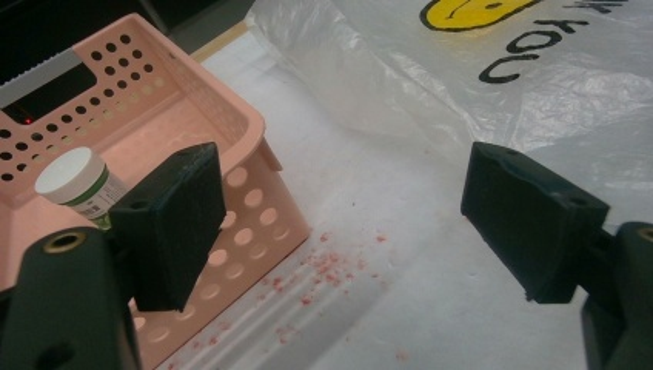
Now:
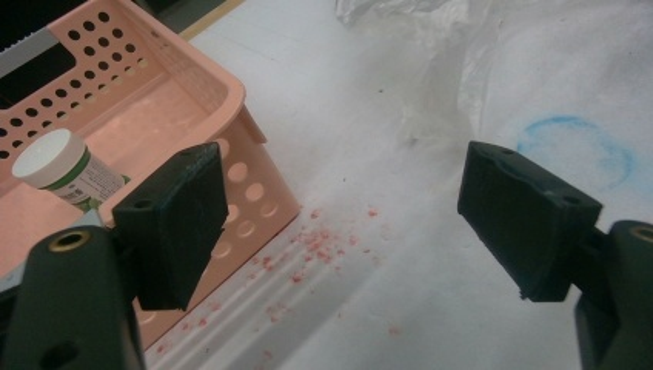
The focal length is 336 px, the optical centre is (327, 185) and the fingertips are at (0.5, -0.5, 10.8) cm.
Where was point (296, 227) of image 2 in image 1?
[306, 249]
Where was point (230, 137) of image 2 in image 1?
[248, 166]
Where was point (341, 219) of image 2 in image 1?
[350, 243]
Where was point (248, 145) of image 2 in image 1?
[265, 172]
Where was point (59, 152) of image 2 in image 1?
[81, 170]
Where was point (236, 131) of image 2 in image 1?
[254, 160]
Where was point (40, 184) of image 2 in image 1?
[61, 200]
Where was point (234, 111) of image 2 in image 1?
[255, 144]
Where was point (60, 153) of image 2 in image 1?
[82, 171]
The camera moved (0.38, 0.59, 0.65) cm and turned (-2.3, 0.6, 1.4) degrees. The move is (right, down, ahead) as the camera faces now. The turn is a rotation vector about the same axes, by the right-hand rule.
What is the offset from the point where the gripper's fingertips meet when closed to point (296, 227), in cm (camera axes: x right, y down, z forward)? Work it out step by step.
Same point in image 1: (306, 249)
Lens distortion: small
Corrected for the turn = (306, 249) rotated by (2.3, -0.6, -1.4) degrees = (304, 236)
Parallax in y = 236 − 227 = 9 px, too small to triangulate
Depth by eye ≈ 18.3 cm
Right of the camera = (x − centre x) × depth / focal length = (296 − 327) × 18.3 / 336 = -1.7 cm
Down from the camera = (y − centre y) × depth / focal length = (227 − 185) × 18.3 / 336 = 2.3 cm
Offset = (right, down, depth) − fingertips = (-1.7, 2.3, 18.3) − (0.5, -0.5, 10.8) = (-2.2, 2.8, 7.5) cm
Between the fingers? no
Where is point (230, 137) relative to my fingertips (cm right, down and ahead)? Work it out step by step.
Same point in image 1: (248, 166)
Lens distortion: small
Corrected for the turn = (248, 166) rotated by (2.3, -0.6, -1.4) degrees = (243, 154)
Parallax in y = 154 − 137 = 17 px
Pixels from centre = 154 − 185 = -31 px
Depth = (focal length × move down − pixels from centre × move ahead) / parallax = (336 × 0.59 − (-31) × 0.65) / 17 = (198.24 − (-20.15)) / 17 = 218.39 / 17 = 12.8 cm
Right of the camera = (x − centre x) × depth / focal length = (230 − 327) × 12.8 / 336 = -3.7 cm
Down from the camera = (y − centre y) × depth / focal length = (137 − 185) × 12.8 / 336 = -1.8 cm
Offset = (right, down, depth) − fingertips = (-3.7, -1.8, 12.8) − (0.5, -0.5, 10.8) = (-4.2, -1.3, 2.0) cm
Between the fingers? no
